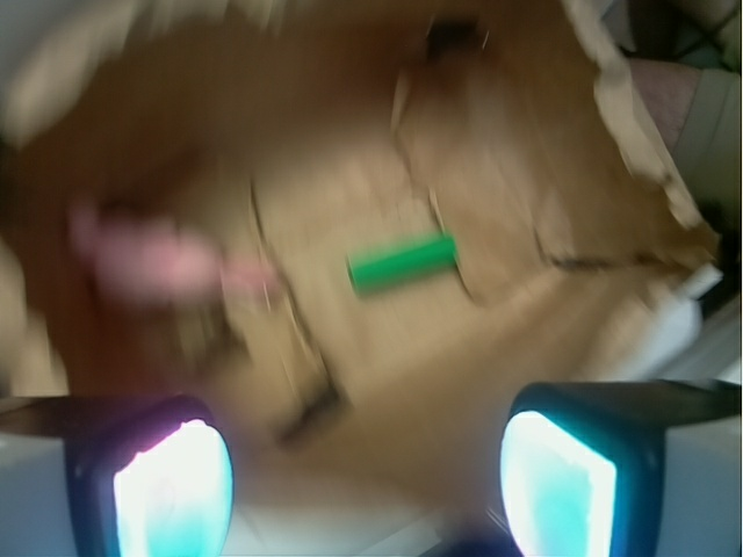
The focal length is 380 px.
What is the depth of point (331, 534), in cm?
22.0
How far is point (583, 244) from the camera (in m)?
0.244
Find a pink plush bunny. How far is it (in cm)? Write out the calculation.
Location: (145, 263)
Edge pixels: (72, 247), (273, 288)
Apparent size = sqrt((273 - 72)**2 + (288 - 247)**2) = 205 px
Physical size ~ 11.2 cm
Depth = focal length * physical size / apparent size = 380 * 11.2 / 205 = 20.8 cm
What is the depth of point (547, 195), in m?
0.247
